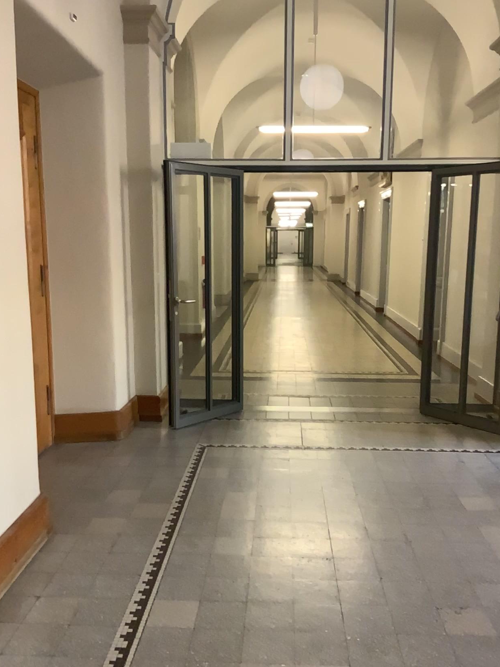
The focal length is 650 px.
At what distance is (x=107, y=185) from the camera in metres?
4.82

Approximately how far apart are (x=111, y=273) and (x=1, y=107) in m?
2.21

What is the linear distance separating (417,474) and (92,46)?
3561mm

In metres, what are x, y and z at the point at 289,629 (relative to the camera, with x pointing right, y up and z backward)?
(0.16, -1.17, -2.55)

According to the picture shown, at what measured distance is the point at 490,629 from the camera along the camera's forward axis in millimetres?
2535

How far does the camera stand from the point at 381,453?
458cm

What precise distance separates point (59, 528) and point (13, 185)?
1770mm

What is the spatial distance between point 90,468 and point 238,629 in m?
2.05

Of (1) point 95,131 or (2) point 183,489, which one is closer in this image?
(2) point 183,489

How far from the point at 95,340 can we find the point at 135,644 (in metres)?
2.77

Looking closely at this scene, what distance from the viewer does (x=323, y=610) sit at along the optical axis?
267cm

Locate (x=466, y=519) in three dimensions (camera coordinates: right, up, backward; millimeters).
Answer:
(1187, -1024, -3533)

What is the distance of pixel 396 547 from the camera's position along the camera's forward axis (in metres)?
3.22

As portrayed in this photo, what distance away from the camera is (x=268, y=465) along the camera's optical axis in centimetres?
435

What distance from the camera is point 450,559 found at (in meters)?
3.09

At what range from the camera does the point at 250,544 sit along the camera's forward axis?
10.7 feet

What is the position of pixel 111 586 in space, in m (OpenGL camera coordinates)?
(-0.61, -1.11, -2.84)

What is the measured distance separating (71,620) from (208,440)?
7.55 ft

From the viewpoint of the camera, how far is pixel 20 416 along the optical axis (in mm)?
2970
